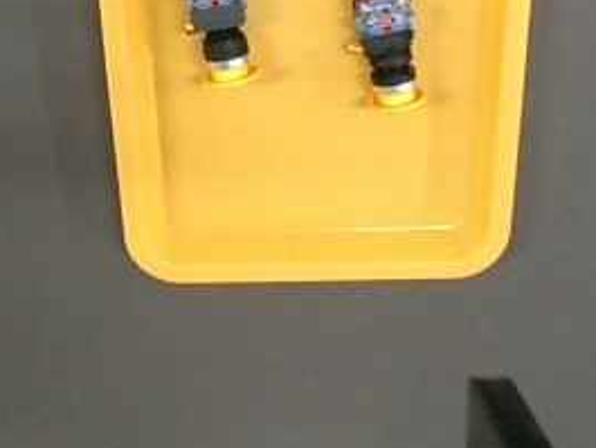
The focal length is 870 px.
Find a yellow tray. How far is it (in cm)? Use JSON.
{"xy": [318, 187], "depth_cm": 61.8}
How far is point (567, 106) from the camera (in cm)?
59.1
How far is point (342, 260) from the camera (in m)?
0.61
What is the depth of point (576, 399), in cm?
68.3
